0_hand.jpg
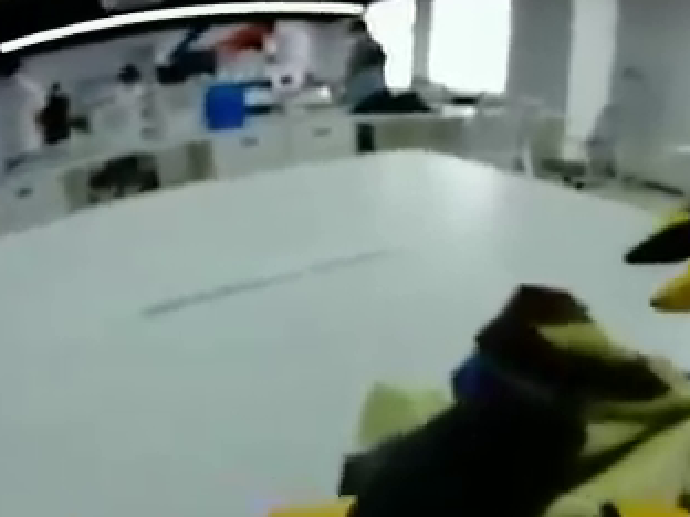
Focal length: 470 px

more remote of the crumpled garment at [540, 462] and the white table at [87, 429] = The white table
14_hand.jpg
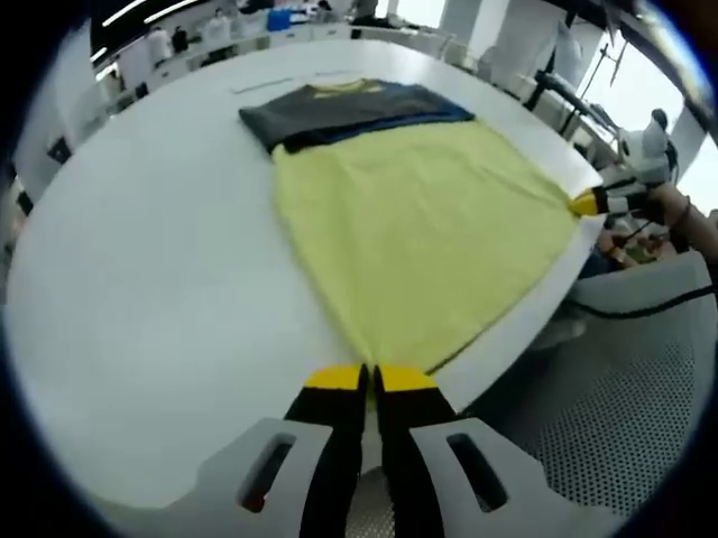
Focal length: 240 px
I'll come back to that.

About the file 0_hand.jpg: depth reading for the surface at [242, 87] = 229 centimetres
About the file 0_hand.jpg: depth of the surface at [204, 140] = 218 centimetres
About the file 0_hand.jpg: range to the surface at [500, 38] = 459 centimetres
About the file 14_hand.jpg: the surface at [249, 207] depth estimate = 18 centimetres
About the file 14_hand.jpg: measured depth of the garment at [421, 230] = 19 centimetres
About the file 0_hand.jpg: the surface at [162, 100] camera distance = 213 centimetres
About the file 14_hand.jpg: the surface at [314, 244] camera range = 17 centimetres
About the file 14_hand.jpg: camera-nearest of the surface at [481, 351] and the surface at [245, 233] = The surface at [481, 351]
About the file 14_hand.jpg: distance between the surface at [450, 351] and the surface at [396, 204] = 13 centimetres
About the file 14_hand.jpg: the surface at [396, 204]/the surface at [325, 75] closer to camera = The surface at [396, 204]
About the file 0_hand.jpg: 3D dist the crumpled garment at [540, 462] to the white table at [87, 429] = 27 centimetres
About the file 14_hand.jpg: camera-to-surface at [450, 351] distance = 14 centimetres
